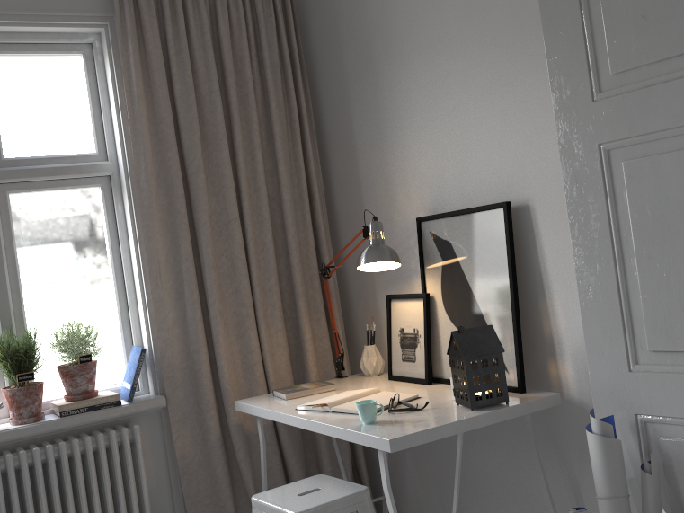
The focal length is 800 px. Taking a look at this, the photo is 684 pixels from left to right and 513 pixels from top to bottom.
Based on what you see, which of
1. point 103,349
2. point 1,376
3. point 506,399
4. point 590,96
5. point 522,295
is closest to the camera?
point 590,96

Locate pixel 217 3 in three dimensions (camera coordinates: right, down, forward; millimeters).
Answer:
(-528, -1079, 3375)

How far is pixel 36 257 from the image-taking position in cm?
316

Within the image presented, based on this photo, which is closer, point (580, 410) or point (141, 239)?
point (580, 410)

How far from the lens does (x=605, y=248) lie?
84.6 inches

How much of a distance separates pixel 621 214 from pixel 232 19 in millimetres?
2012

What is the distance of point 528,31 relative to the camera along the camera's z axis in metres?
2.49

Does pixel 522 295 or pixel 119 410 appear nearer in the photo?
pixel 522 295

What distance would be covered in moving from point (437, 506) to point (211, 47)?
210 cm

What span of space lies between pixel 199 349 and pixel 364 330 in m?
0.75

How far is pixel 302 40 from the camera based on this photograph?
12.1 feet

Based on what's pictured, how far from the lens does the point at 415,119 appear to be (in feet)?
9.91

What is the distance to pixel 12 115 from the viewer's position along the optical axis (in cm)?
314

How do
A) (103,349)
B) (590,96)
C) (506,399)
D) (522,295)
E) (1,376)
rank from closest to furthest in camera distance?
(590,96) < (506,399) < (522,295) < (1,376) < (103,349)

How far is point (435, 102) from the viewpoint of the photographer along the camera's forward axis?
9.54 feet

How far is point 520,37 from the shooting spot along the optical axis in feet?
8.25

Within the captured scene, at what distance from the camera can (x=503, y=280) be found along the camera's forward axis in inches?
103

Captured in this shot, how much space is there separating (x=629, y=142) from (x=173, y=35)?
1968 mm

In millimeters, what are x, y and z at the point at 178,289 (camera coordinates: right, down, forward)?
(-668, 136, 3228)

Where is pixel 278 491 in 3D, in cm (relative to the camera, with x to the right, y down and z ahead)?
(-22, 79, 268)

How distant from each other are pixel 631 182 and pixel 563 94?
0.31 m

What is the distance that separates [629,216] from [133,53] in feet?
6.67

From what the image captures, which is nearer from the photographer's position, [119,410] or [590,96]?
[590,96]
